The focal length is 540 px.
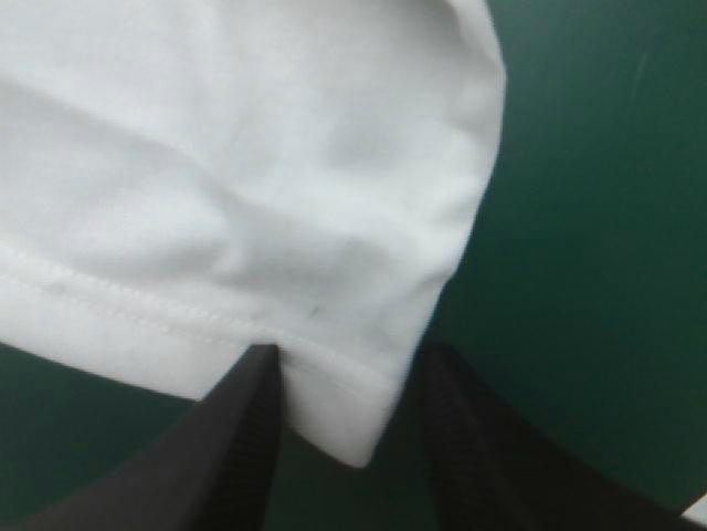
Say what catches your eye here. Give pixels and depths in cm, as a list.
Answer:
- white T-shirt [222, 199]: 10.5 cm
- teal-green cover [597, 221]: 10.2 cm

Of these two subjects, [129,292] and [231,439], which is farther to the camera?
[129,292]

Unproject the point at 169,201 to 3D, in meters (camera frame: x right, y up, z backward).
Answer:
(-0.035, 0.007, -0.105)

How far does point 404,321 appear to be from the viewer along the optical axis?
11.0 cm

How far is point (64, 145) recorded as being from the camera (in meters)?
0.104

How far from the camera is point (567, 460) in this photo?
74 mm

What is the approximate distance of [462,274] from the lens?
0.352 ft

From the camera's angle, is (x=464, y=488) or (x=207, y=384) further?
(x=207, y=384)

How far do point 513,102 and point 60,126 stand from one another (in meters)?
0.083

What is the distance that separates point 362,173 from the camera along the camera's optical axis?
4.04 inches

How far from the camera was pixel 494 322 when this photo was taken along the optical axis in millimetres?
110

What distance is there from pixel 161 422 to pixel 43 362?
0.028m

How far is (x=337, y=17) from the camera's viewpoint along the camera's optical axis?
0.094m

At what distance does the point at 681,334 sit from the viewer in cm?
10.8

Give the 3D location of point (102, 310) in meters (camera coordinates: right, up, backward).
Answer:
(-0.051, -0.015, -0.114)

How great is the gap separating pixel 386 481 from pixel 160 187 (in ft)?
0.267

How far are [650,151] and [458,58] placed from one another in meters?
0.038
